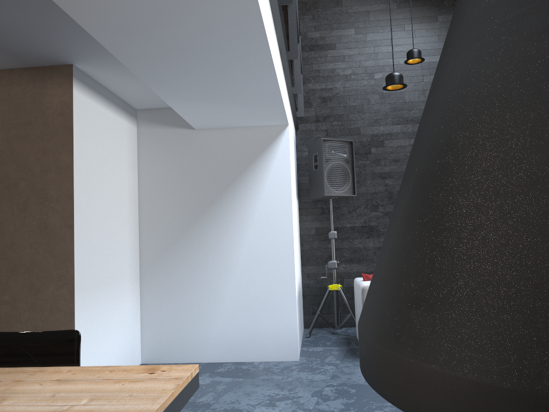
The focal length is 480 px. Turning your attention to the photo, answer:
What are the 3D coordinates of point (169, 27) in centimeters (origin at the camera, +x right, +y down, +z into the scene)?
(-54, -92, 246)

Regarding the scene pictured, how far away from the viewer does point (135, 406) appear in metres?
1.20

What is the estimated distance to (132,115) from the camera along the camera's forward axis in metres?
4.63

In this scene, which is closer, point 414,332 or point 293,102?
point 414,332

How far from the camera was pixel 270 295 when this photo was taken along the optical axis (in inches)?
177

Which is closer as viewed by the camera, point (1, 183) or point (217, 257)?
point (1, 183)

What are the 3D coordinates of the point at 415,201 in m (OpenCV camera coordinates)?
(0.26, -0.01, 0.87)

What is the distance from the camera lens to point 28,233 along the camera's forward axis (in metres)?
3.45

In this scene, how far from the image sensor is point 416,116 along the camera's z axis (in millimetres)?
6108

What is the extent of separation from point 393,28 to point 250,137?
2.90 metres

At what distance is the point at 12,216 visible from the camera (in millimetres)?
3474

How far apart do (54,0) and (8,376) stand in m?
1.60

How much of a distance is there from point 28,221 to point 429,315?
134 inches

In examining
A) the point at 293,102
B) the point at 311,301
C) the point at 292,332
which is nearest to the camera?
the point at 292,332

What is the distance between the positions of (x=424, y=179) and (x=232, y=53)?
2203 millimetres

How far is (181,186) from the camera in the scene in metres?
4.66

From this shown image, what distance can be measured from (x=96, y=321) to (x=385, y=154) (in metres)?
4.02

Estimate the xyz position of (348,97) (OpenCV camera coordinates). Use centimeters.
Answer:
(96, -140, 620)

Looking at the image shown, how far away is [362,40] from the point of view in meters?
6.24

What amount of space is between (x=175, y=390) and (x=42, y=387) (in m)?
0.41

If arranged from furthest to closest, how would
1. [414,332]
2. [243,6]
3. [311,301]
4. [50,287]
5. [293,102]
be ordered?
1. [311,301]
2. [293,102]
3. [50,287]
4. [243,6]
5. [414,332]

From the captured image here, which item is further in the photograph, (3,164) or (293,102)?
(293,102)

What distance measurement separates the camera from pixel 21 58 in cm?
338
